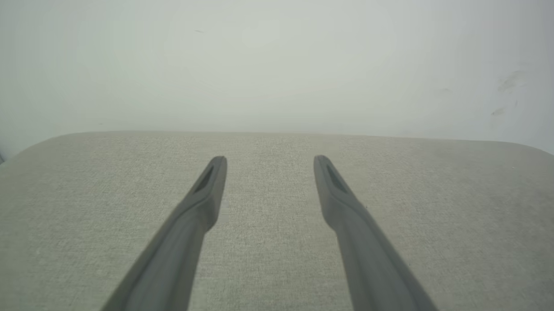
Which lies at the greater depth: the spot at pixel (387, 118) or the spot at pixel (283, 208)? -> The spot at pixel (387, 118) is further away.
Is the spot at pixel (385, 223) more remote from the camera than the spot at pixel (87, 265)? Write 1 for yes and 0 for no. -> 1
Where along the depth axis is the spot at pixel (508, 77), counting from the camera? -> It's about 565 mm away.
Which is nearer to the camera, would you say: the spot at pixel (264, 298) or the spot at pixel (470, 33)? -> I'd say the spot at pixel (264, 298).
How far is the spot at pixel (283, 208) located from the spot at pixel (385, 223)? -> 113 mm or so.
